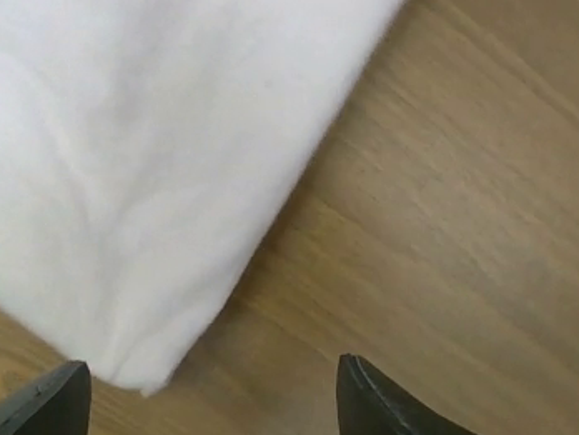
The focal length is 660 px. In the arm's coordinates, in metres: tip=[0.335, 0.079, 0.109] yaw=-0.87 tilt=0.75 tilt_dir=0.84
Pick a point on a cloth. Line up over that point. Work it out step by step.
Cloth: pixel (74, 90)
Going straight down, the gripper lands at: (250, 313)
Error right in the picture ≈ -0.055 m
Error up in the picture ≈ 0.075 m
Picture right, in the arm's axes = (cos(yaw), sin(yaw)) = (cos(-0.87), sin(-0.87)) = (0.645, -0.764)
Picture up, in the arm's axes = (-sin(yaw), cos(yaw)) = (0.764, 0.645)
Move = error right × picture right + error up × picture up = -0.055 × (0.645, -0.764) + 0.075 × (0.764, 0.645) = (0.022, 0.090) m
Goal = tip + move = (0.335, 0.079) + (0.022, 0.090) = (0.357, 0.169) m
Distance to move = √(0.022² + 0.090²) = 0.093 m
Lined up before moving (within 0.02 m)? 0.093 ≥ 0.02, so no
